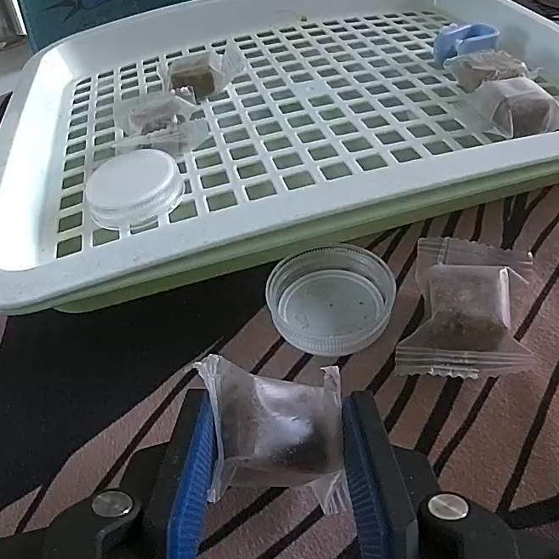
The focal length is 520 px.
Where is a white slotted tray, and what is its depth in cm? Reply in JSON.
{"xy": [339, 131], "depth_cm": 22.9}
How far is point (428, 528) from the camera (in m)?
0.07
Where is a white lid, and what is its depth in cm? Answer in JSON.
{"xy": [132, 189], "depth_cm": 19.4}
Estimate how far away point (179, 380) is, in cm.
15.9
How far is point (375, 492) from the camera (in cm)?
8.1
